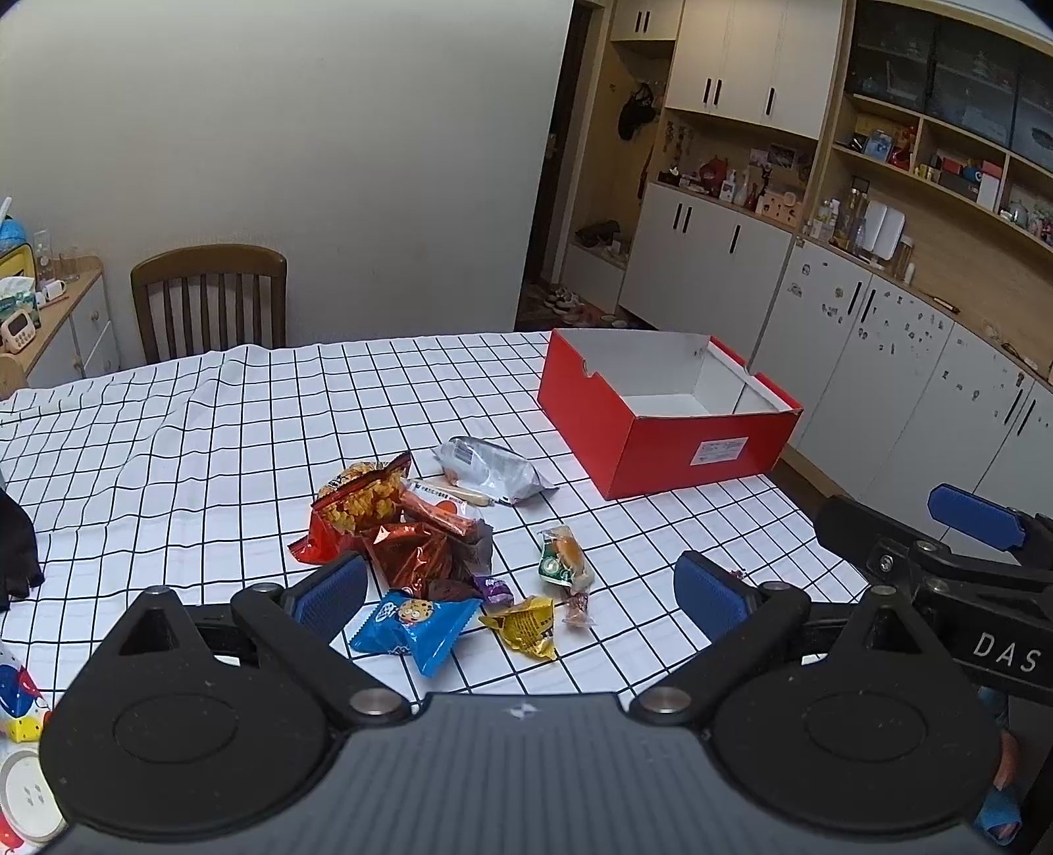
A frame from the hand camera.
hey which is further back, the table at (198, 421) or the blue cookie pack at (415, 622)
table
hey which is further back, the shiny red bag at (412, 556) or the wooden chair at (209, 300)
wooden chair
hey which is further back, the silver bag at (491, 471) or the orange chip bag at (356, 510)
silver bag
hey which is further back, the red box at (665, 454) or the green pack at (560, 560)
red box
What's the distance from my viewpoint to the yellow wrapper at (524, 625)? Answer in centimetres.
35.6
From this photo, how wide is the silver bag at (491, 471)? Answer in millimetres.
52
